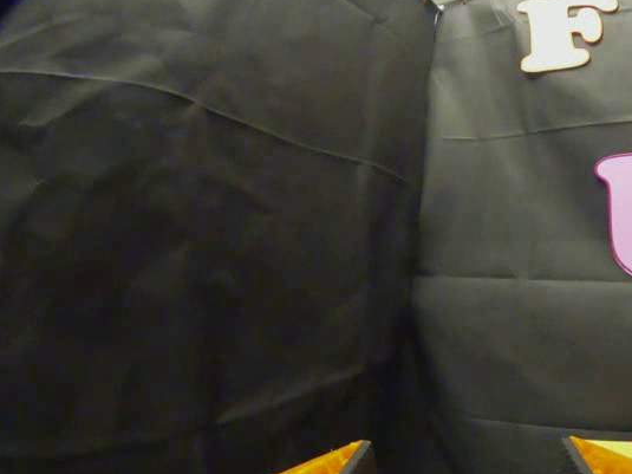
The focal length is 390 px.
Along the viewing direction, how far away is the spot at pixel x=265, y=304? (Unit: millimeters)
465 millimeters
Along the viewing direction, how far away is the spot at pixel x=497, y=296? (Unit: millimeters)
682 millimeters
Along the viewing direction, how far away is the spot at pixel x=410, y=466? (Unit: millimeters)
673 millimeters
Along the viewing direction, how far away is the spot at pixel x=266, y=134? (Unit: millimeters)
479 millimeters
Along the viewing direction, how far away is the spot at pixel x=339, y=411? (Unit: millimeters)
544 millimeters
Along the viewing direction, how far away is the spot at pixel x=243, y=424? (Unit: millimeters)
402 millimeters
